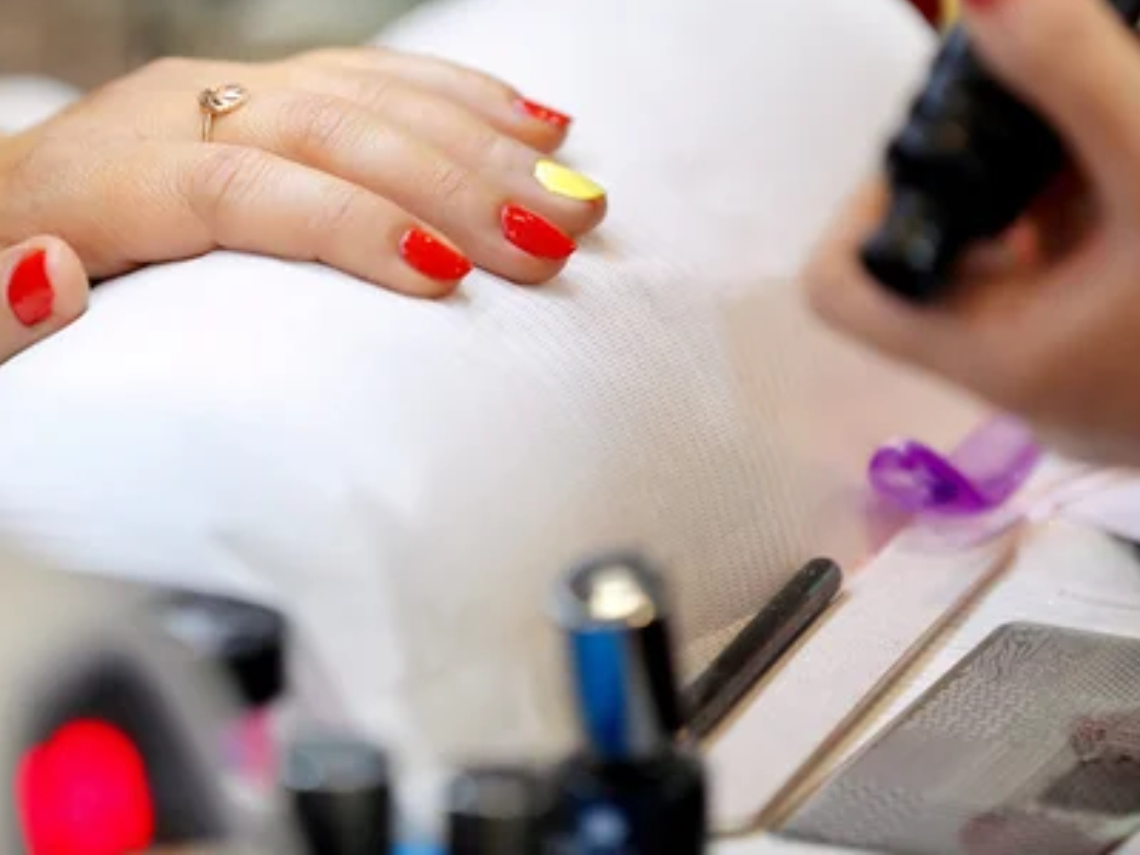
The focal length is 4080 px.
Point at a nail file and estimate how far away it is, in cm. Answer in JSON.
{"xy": [845, 671], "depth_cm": 88.6}
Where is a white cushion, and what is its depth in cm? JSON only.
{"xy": [503, 374], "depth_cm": 86.5}
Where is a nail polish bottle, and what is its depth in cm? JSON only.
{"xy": [981, 118], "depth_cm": 79.4}
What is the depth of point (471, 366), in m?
0.862
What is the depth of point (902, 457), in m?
0.976
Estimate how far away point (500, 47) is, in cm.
101.5
